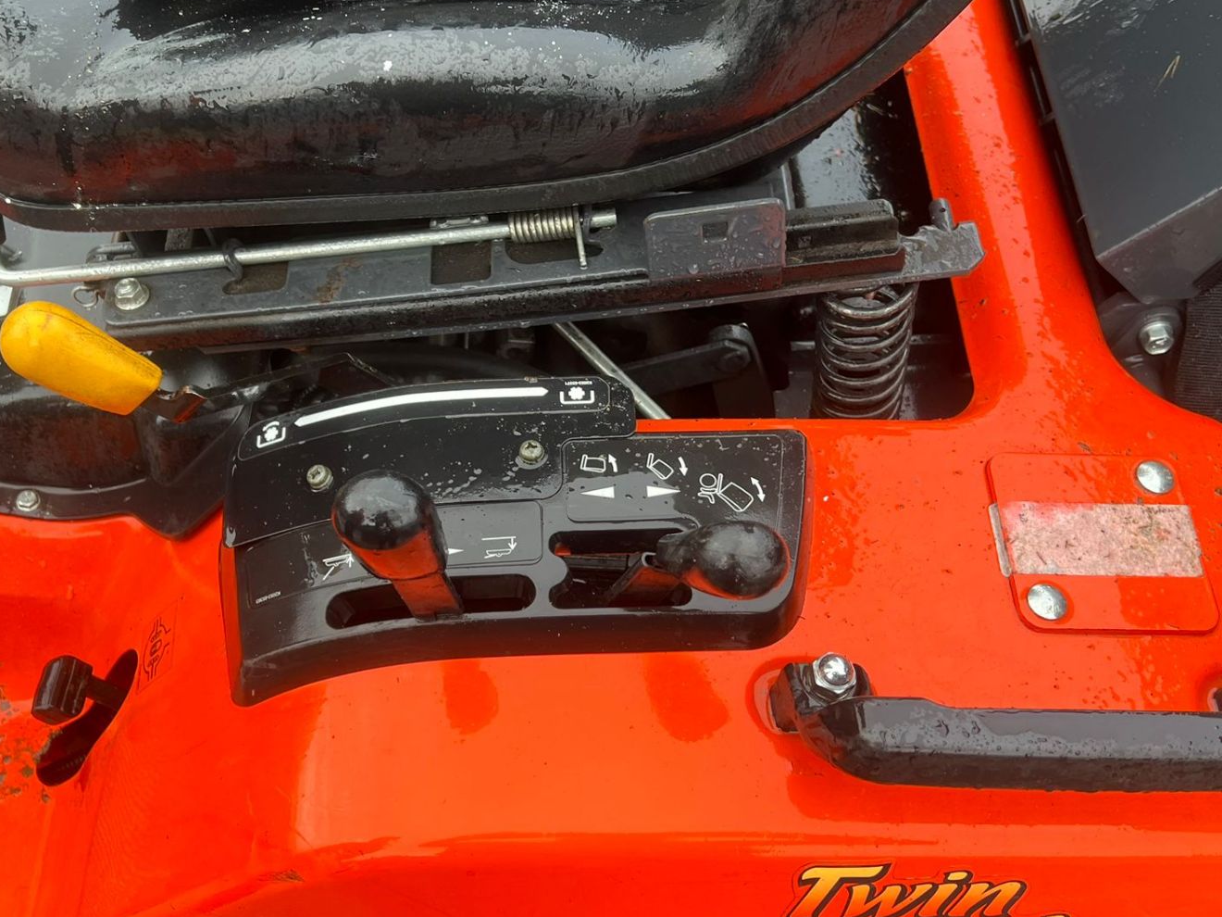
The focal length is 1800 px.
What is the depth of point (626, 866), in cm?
73.0
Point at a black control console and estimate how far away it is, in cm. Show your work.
Pixel: (501, 533)
Edge pixels: (223, 549), (804, 512)
Apparent span = √((804 - 223)² + (549 - 512)²) = 582 px
True span ≈ 24.4 cm
Distance from the camera = focal length · true span / apparent span = 1800 · 24.4 / 582 = 75.5 cm
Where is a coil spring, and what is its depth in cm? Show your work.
Pixel: (862, 352)
Edge pixels: (844, 416), (881, 288)
Apparent span = √((881 - 844)² + (416 - 288)²) = 133 px
True span ≈ 6.2 cm
Distance from the camera = focal length · true span / apparent span = 1800 · 6.2 / 133 = 83.9 cm
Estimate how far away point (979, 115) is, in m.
0.953
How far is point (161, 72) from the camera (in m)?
0.710
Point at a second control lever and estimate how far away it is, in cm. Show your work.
Pixel: (707, 563)
Edge pixels: (607, 596), (789, 549)
Apparent span = √((789 - 607)² + (596 - 549)²) = 188 px
True span ≈ 6.9 cm
Distance from the camera = focal length · true span / apparent span = 1800 · 6.9 / 188 = 66.1 cm
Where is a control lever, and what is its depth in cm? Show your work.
Pixel: (87, 363)
Edge pixels: (1, 323), (193, 412)
Apparent span = √((193 - 1)² + (412 - 323)²) = 212 px
True span ≈ 8.8 cm
Distance from the camera = focal length · true span / apparent span = 1800 · 8.8 / 212 = 74.7 cm
